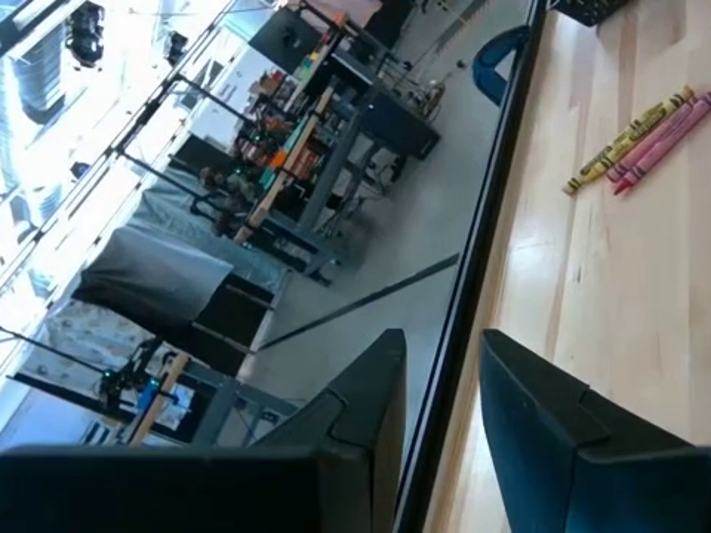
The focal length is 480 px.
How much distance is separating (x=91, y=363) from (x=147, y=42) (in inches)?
96.01

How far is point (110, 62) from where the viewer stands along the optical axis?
3754mm

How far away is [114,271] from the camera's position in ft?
8.726

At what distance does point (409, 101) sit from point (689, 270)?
13.584 feet

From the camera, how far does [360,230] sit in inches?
161.02

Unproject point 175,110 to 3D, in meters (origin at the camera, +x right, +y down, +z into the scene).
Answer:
(-1.344, -1.176, 3.756)

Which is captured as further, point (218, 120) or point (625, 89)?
point (218, 120)

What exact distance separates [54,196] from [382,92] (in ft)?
8.603

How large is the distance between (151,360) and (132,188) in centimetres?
204.7

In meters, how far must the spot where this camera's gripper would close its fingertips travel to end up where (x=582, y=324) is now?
0.226

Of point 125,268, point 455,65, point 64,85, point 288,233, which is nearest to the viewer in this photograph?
point 125,268

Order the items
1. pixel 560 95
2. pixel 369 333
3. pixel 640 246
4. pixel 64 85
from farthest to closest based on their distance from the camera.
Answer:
pixel 64 85 > pixel 369 333 > pixel 560 95 > pixel 640 246

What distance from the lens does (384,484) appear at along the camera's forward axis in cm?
6.1

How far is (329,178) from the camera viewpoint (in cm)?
338.7

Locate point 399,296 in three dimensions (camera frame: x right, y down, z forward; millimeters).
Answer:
(262, 179, 2824)

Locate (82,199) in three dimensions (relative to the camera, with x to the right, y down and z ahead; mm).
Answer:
(-2006, -497, 3741)

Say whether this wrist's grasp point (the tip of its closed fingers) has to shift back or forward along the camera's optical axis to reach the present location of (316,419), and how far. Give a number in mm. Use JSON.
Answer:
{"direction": "back", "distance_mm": 43}

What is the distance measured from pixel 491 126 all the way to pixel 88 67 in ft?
9.714

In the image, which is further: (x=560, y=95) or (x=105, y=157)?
(x=105, y=157)

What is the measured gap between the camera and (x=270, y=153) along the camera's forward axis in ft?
11.228

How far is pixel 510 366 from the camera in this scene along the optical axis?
0.266 feet

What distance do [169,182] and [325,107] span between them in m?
1.190

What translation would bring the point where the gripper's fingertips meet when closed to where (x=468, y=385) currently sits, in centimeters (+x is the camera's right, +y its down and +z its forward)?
(6.8, 7.3, 25.9)

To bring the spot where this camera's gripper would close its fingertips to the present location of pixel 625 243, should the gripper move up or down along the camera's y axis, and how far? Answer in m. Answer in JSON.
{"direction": "up", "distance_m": 0.035}

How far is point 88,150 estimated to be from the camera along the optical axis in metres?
3.844

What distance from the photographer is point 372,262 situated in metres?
3.529

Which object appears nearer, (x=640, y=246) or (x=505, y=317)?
(x=640, y=246)
